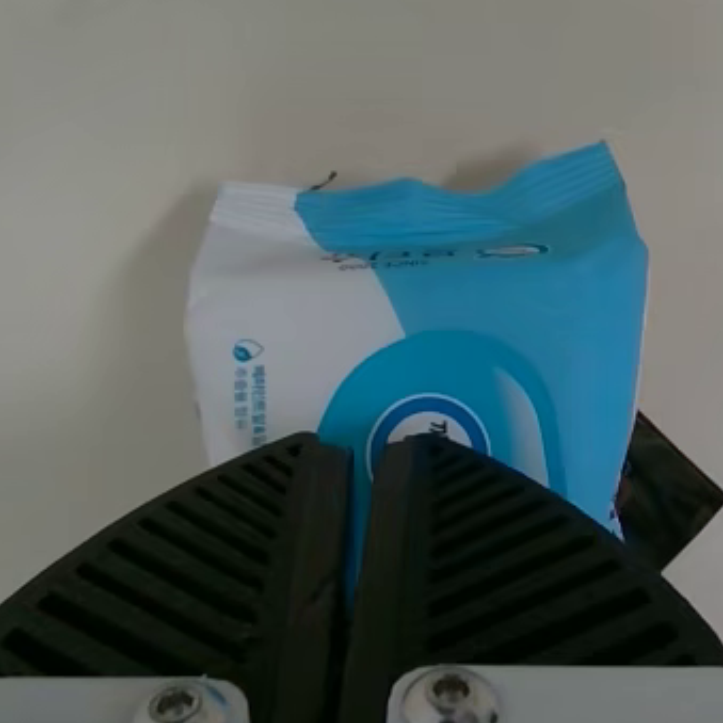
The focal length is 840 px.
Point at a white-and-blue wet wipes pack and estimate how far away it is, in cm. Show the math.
Location: (376, 314)
Opposite edges: (189, 357), (641, 335)
Apparent size = sqrt((641 - 189)^2 + (357 - 335)^2) = 453 px
Real size ≈ 7.4 cm
Depth = focal length * real size / apparent size = 840 * 7.4 / 453 = 13.7 cm
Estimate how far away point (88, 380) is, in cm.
18.1
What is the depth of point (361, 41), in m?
0.178
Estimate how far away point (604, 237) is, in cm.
13.8
